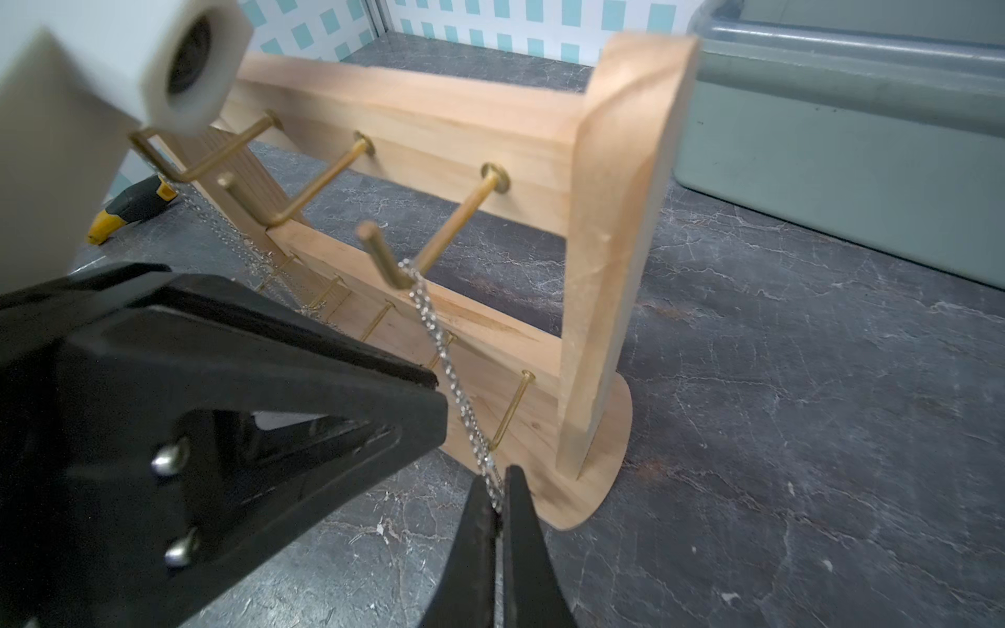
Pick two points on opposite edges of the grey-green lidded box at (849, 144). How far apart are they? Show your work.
True size ≈ 11.8 cm
Edge pixels: (834, 235), (869, 35)
Size in pixels = sqrt((869 - 834)^2 + (235 - 35)^2) = 203 px
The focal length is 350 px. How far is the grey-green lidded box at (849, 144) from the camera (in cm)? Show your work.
Depth = focal length * true size / size in pixels = 350 * 11.8 / 203 = 20.3 cm
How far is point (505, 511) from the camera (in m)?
0.079
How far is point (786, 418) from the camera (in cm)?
19.6
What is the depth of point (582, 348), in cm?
9.0
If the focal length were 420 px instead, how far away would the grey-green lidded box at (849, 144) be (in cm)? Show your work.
Depth = focal length * true size / size in pixels = 420 * 11.8 / 203 = 24.4 cm
